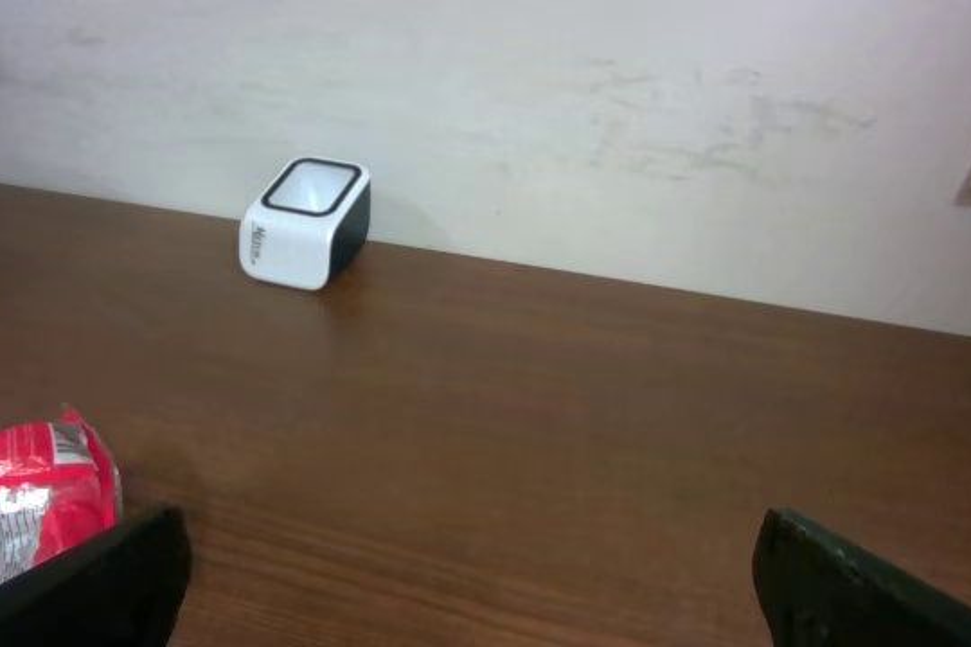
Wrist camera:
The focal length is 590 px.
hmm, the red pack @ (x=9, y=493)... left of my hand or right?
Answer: left
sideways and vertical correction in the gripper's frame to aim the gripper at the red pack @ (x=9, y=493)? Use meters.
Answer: 0.198 left, then 0.099 down
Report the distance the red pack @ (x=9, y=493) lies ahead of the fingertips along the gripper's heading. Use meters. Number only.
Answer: 0.122
